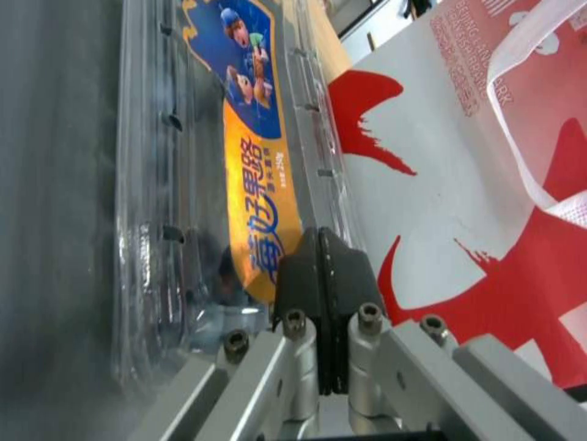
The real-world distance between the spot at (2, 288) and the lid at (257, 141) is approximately 105 mm.
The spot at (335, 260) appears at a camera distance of 126 mm.
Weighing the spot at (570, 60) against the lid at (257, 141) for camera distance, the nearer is the lid at (257, 141).
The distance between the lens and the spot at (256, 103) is 159 mm.
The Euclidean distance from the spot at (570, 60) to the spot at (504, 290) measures 140 mm.
